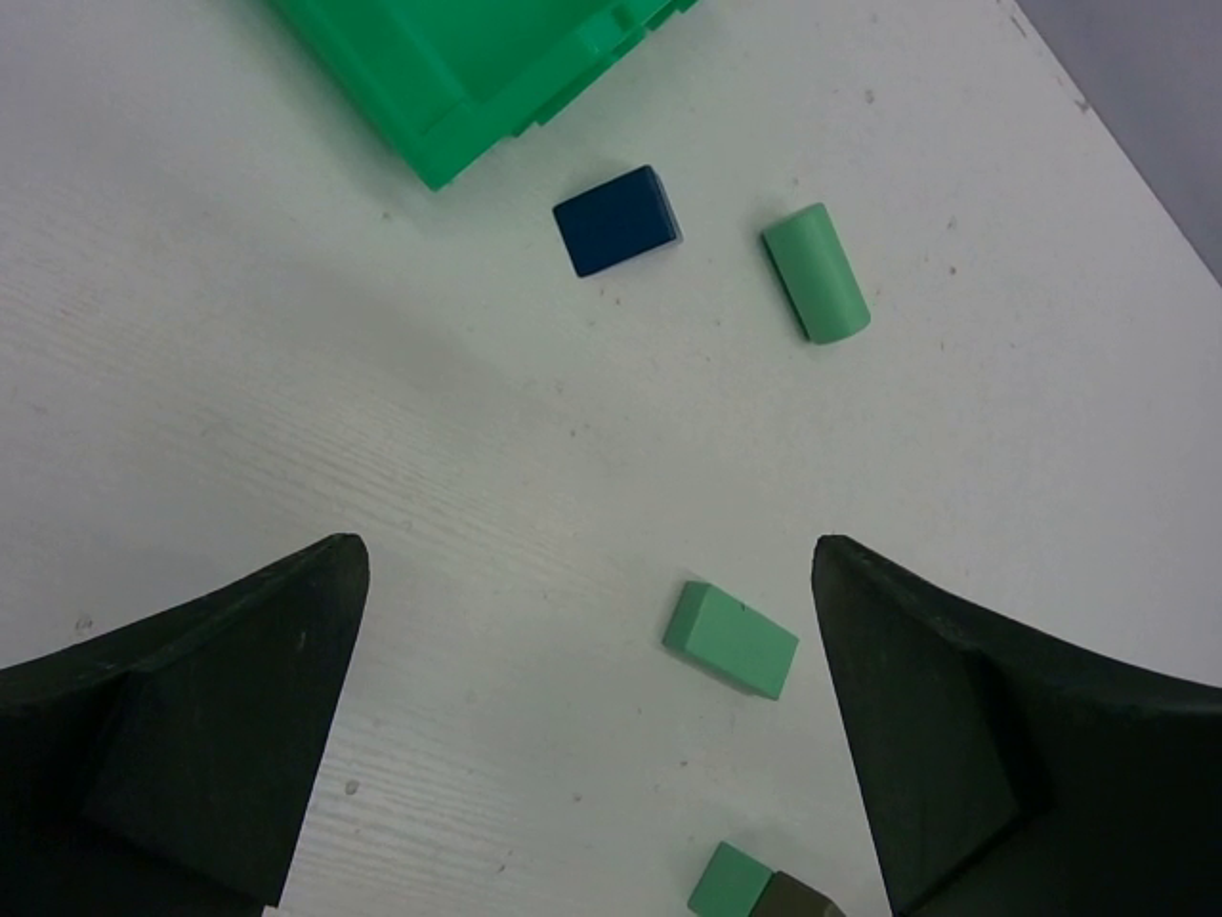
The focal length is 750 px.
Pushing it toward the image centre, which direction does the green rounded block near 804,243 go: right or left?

left

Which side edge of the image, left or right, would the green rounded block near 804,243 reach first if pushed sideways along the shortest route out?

right

